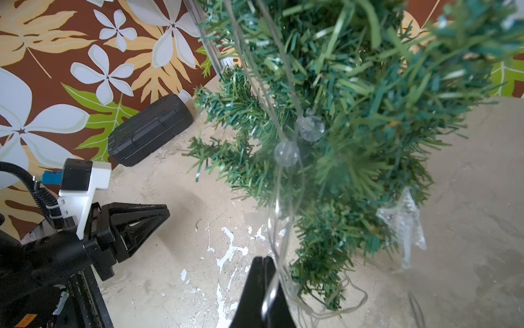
Should someone behind the camera, looking the same way, grab the tree with their right or left hand to avoid reaching across their body?

right

When the black case at (151, 128) is dragged toward the photo's centre, which side of it trails, right or left?

left

Is more or less of the black case at (151, 128) found on the photo's left half than on its right half?

more

Suppose the planner mirrors the frame horizontally. Which side, left or right, holds the tree?

left

